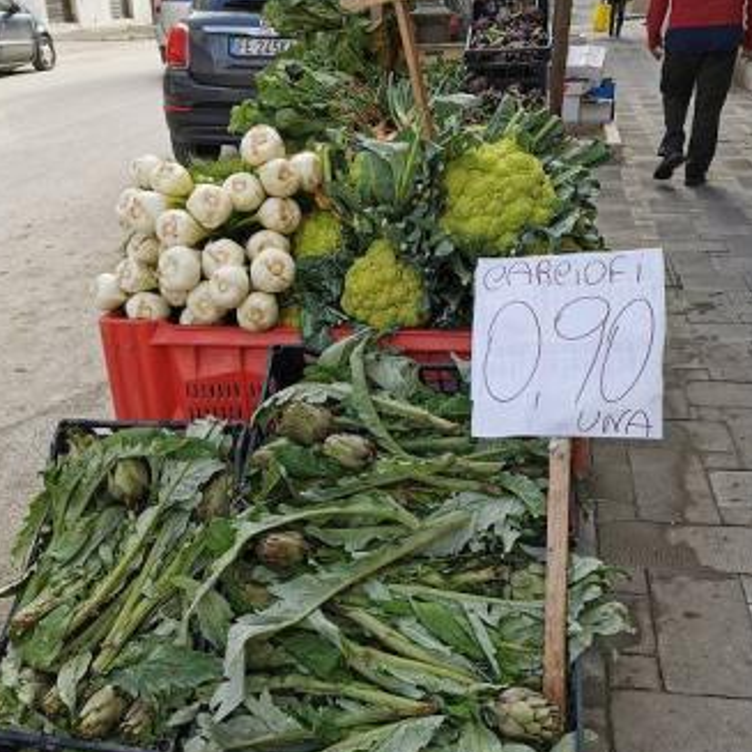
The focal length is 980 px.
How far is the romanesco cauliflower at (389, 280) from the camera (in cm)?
277.9
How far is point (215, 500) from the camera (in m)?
2.424
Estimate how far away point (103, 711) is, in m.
2.004
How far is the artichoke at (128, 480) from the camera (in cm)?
244.9
